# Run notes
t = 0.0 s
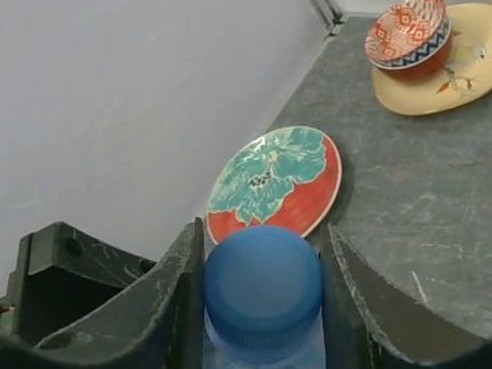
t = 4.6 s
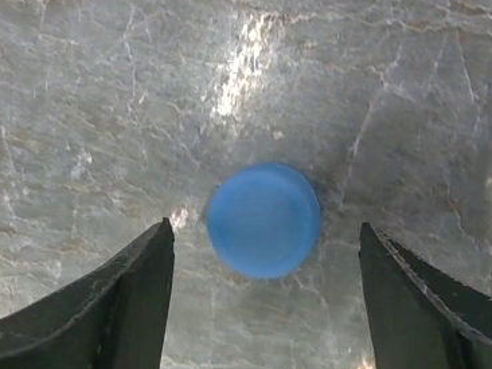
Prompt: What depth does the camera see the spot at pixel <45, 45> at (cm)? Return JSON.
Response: {"value_cm": 17}

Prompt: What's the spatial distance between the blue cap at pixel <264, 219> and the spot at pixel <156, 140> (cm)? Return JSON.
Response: {"value_cm": 4}

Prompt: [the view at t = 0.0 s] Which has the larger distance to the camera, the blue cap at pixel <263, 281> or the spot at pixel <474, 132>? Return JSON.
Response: {"value": "spot at pixel <474, 132>"}

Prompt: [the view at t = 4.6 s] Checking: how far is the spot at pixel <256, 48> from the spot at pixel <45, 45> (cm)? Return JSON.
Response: {"value_cm": 7}

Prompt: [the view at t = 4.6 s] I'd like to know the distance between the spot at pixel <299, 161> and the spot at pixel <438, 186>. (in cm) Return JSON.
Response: {"value_cm": 4}

